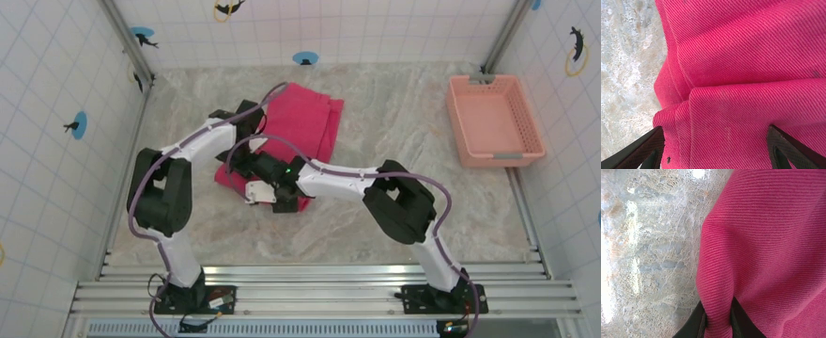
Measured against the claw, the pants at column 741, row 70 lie right.
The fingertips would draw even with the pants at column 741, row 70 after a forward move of 2.0 cm.
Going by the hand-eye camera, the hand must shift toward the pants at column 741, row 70 up.
